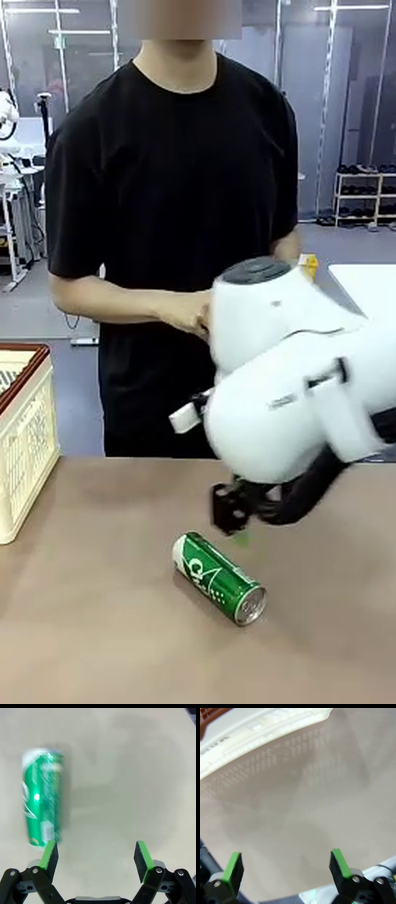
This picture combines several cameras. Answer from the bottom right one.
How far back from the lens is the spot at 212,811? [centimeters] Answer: ~31.5cm.
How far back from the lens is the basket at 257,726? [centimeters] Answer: ~16.6cm.
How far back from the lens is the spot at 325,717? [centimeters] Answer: ~25.2cm.
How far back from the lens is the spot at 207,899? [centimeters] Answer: ~7.9cm.
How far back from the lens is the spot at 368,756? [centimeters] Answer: ~27.8cm.
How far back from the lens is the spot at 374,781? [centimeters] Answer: ~29.3cm.
